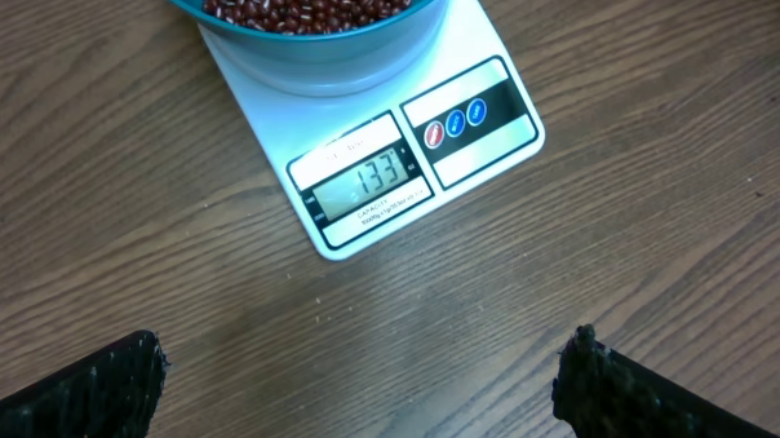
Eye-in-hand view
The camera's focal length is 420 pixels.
lateral offset of the display located at <376, 175> from the gripper fingers, in centimetres?
=> right: 0.5 centimeters
fingers to the white scale located at <385, 137> how far
In centimetres, please.
=> 16.0 centimeters
I need the approach-axis distance from the fingertips to the display located at <376, 175>. In centimetres, please.
=> 15.1 centimeters
